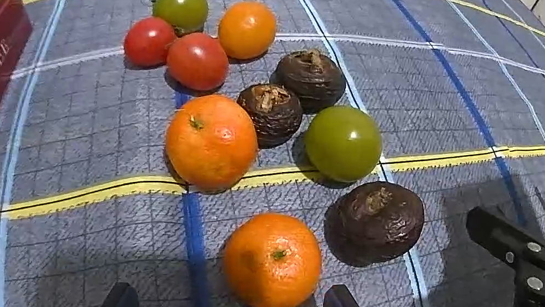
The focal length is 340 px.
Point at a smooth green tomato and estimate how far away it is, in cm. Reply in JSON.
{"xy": [343, 142], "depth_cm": 13.8}
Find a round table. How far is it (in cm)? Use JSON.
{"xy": [53, 135], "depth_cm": 16.7}
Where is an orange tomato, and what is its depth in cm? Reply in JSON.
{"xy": [247, 29], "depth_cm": 17.6}
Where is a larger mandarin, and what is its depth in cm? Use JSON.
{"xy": [210, 141], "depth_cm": 13.4}
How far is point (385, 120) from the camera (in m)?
0.183
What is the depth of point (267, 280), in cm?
11.5
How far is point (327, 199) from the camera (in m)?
0.158
